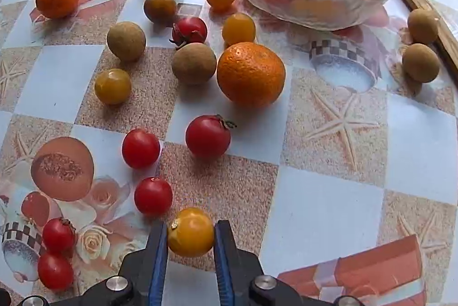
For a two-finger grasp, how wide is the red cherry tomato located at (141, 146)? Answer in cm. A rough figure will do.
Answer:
Maybe 2 centimeters.
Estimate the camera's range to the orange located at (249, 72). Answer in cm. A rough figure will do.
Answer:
Depth: 13 centimeters.
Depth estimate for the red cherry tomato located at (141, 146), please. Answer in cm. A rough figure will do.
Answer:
Somewhere near 14 centimeters.
